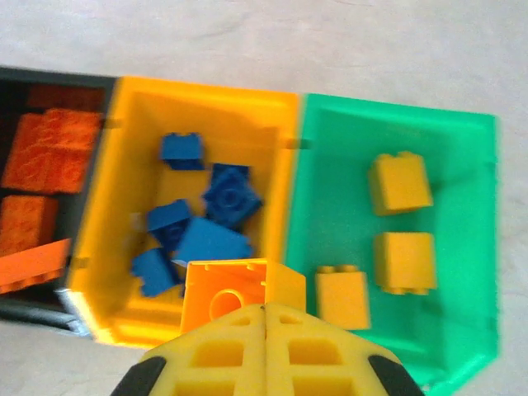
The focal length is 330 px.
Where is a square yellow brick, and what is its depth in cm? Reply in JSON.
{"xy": [400, 189], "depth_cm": 23.5}
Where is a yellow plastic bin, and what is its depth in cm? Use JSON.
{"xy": [246, 127], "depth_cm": 23.9}
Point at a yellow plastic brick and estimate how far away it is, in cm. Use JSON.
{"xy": [220, 286], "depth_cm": 11.9}
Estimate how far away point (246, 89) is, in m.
0.209
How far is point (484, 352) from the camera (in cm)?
17.3
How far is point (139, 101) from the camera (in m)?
0.216
